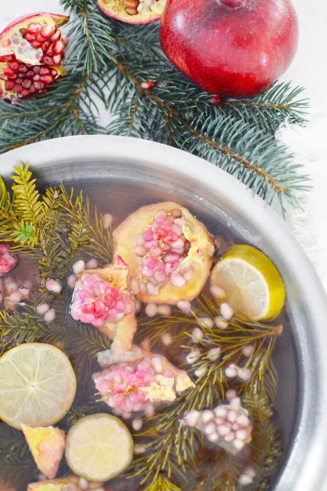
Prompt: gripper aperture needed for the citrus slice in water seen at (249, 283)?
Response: ~62 mm

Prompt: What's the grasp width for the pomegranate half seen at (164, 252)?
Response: ~80 mm

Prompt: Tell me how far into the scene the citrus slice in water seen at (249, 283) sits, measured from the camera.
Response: ~543 mm

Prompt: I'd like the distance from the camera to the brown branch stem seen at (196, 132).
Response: ~582 mm

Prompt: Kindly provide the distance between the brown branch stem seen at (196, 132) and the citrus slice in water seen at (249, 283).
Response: ~133 mm

